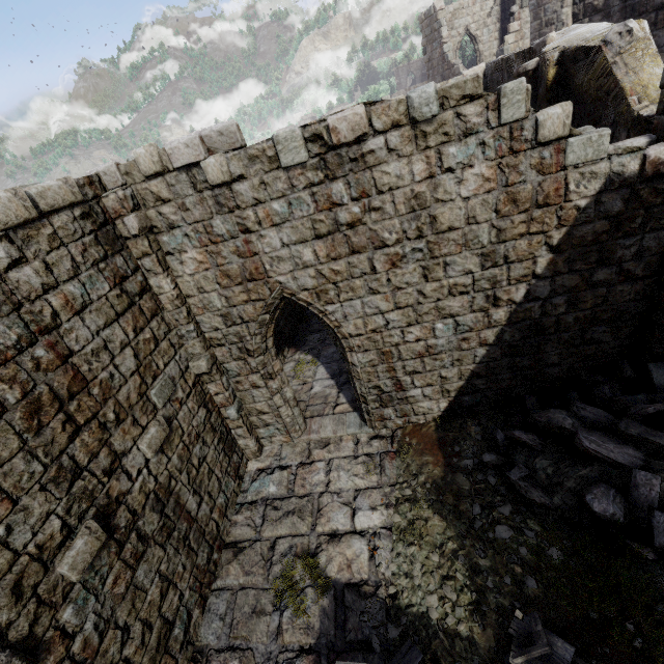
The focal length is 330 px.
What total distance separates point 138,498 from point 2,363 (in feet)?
9.00

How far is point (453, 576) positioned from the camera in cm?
529

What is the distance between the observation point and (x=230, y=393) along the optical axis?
757 cm

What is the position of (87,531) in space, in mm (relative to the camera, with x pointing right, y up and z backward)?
(-3116, -2547, -4234)

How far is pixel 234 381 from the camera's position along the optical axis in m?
7.60

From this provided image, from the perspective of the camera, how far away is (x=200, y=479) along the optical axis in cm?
663

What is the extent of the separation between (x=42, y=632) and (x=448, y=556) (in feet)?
18.0

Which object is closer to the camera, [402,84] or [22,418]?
[22,418]

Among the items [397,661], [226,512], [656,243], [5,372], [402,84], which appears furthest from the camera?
[402,84]

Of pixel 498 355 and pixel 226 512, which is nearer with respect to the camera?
pixel 498 355

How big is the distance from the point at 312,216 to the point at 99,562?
5.81m

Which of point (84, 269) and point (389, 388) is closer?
point (84, 269)

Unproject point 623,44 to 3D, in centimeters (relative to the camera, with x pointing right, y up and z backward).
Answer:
(538, 533, -614)

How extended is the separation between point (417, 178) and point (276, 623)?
756 centimetres

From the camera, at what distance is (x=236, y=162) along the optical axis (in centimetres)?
523

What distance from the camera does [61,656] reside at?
3.75 metres

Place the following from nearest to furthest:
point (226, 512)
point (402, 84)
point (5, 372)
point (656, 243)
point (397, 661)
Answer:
point (5, 372) < point (397, 661) < point (656, 243) < point (226, 512) < point (402, 84)

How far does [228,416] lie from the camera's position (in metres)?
7.64

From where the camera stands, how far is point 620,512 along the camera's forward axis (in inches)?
187

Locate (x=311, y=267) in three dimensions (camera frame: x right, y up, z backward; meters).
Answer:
(-0.37, 1.17, -6.00)

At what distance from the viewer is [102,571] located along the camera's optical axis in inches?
173

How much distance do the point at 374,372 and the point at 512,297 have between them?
307cm

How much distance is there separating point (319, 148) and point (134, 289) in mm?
3893
